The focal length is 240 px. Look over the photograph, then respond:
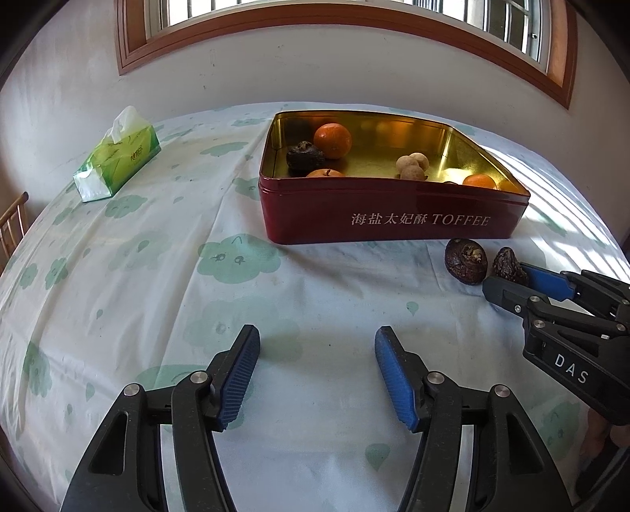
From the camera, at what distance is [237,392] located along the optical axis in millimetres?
82

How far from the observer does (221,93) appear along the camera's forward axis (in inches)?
20.68

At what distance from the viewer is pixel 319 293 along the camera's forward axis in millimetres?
143

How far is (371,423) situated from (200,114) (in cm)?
62.9

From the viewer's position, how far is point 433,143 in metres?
0.277

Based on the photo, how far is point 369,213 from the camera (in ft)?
0.503

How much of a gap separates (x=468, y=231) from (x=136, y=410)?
0.232 meters

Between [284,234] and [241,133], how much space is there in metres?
0.267

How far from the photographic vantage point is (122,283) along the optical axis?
144mm

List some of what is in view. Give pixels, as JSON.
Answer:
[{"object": "green tissue box", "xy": [119, 154]}]

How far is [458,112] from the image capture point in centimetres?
50.5

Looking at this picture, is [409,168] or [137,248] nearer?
[137,248]

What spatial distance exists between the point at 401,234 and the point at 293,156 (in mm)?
130

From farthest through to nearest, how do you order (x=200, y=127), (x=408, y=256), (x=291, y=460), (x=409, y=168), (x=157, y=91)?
1. (x=157, y=91)
2. (x=200, y=127)
3. (x=409, y=168)
4. (x=408, y=256)
5. (x=291, y=460)

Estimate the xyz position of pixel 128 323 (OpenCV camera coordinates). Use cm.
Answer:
(-12.7, 3.8, 12.3)

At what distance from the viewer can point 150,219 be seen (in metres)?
0.192

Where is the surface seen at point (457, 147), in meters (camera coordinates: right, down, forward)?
(0.186, -0.158, 0.251)

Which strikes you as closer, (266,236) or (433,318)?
(433,318)
